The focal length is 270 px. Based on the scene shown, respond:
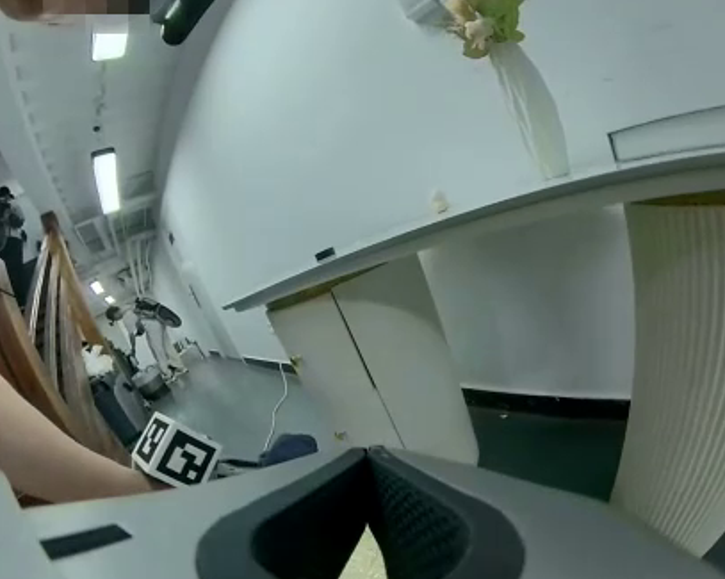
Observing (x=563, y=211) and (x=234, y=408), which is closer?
(x=563, y=211)

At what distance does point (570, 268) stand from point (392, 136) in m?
0.650

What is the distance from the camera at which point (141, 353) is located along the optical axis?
322.7 centimetres

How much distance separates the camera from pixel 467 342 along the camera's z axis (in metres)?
0.913

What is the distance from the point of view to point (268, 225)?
1.464m

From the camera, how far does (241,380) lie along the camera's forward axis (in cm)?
243.5

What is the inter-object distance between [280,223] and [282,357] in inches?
46.08

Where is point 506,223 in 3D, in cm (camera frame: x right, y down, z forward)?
(13.1, -6.2, 22.8)

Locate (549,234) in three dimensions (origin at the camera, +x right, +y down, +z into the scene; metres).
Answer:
(0.485, -0.154, 0.621)

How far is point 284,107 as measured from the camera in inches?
41.29

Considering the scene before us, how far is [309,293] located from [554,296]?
0.660 meters

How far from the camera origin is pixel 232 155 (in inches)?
56.75

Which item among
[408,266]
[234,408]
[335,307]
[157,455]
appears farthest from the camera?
[234,408]

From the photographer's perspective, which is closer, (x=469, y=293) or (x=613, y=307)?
(x=613, y=307)

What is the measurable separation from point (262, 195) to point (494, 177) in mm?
1162

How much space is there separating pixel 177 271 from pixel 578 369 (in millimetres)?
4328

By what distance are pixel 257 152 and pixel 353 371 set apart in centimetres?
127.1

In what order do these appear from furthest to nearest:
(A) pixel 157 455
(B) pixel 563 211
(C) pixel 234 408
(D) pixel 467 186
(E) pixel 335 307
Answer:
(C) pixel 234 408
(D) pixel 467 186
(E) pixel 335 307
(A) pixel 157 455
(B) pixel 563 211

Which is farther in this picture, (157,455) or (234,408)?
(234,408)

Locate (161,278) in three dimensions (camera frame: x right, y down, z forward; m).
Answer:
(-3.556, -0.262, 4.180)

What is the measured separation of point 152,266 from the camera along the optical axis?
13.541 ft

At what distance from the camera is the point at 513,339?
79.3 centimetres

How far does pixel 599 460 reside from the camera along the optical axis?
1.727ft
